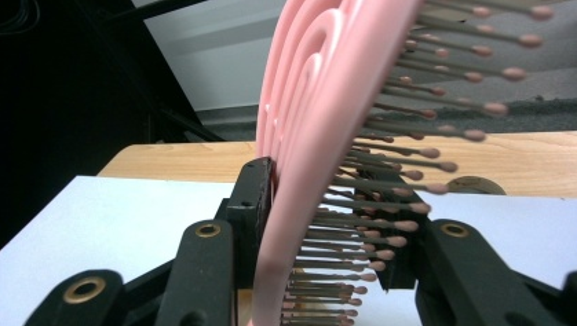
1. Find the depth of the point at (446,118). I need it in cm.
approx. 122.2cm
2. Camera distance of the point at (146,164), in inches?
approx. 18.9in
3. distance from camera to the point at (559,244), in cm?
approx. 19.9cm
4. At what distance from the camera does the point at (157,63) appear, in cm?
approx. 128.6cm
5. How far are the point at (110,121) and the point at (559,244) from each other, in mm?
approx. 1493mm
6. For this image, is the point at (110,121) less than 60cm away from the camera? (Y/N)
N
